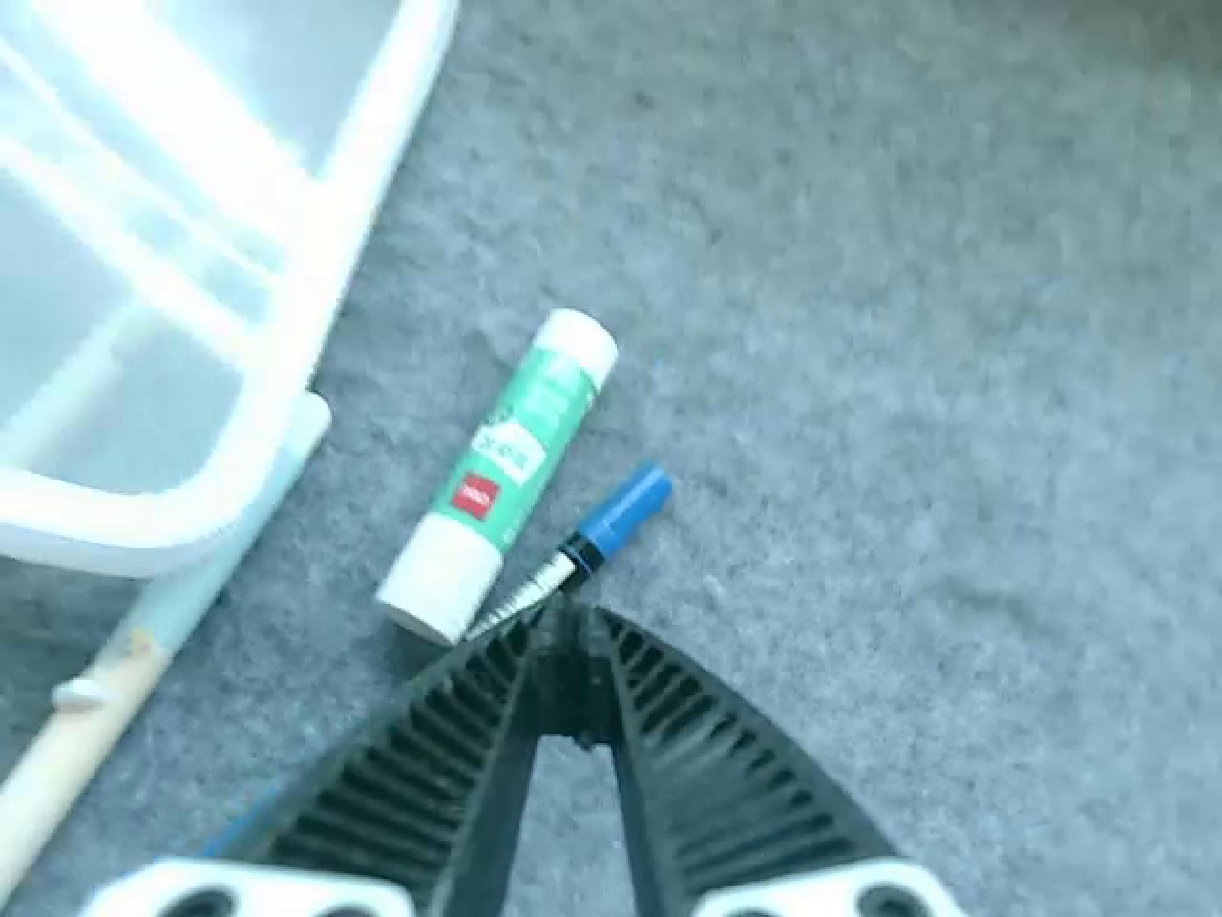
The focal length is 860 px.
For a 4 cm opening, is the glue stick near [503, 474] narrow enough?
1: Yes
2: No
=> 1
Longest visible extent of the glue stick near [503, 474]?
1: 15.5 cm
2: 4.3 cm
3: 8.2 cm
4: 2.3 cm
=> 3
What's the depth to the pen near [610, 522]?
1: 11.9 cm
2: 31.5 cm
3: 7.3 cm
4: 19.3 cm
=> 4
